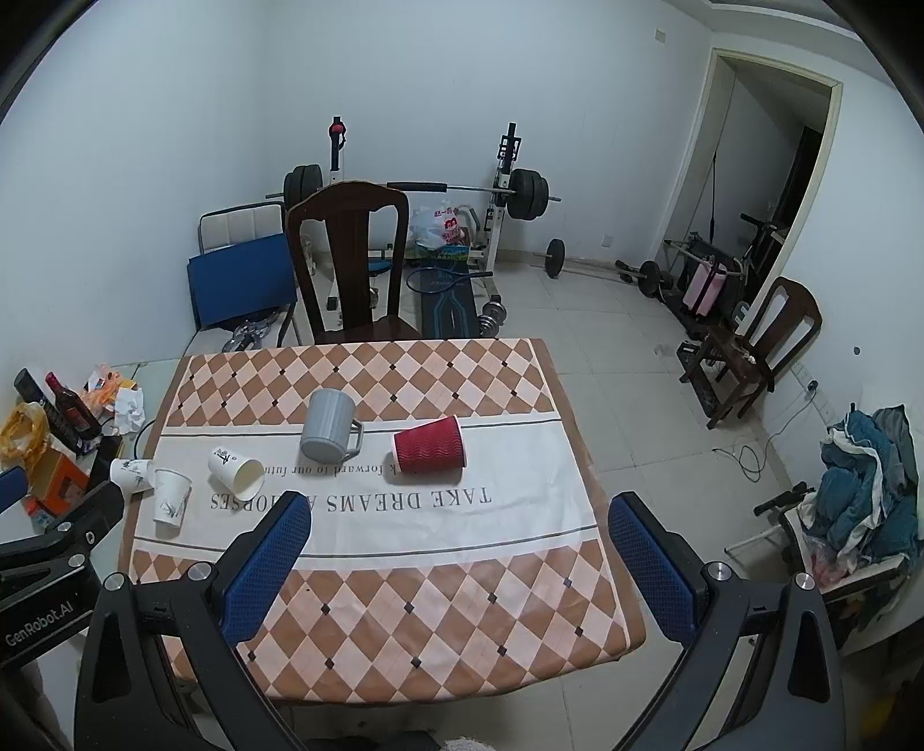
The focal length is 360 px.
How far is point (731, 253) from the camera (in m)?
2.561
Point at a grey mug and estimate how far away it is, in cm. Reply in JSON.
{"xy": [329, 424], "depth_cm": 53.2}
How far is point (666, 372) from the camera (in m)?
1.951
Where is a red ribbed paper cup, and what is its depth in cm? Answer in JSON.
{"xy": [429, 445], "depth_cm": 53.4}
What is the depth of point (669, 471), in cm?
146.3
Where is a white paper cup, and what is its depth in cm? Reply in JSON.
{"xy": [236, 470], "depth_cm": 45.7}
